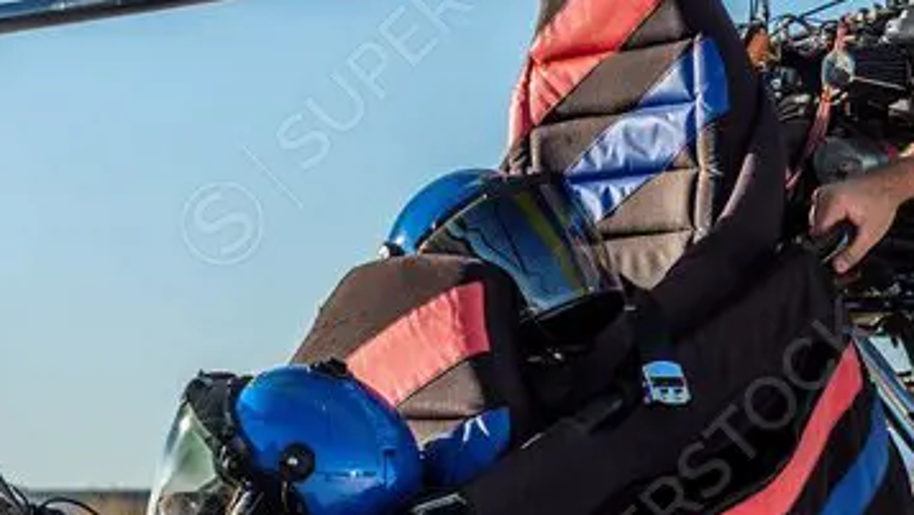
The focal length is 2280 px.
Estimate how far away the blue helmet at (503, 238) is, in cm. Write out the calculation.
Opposite edges: (408, 200), (619, 287)
Physical span ≈ 33.1 cm
Span in pixels = √((619 − 408)² + (287 − 200)²) = 228 px
Depth = focal length × physical span ÷ span in pixels = 2280 × 33.1 ÷ 228 = 331.0 cm
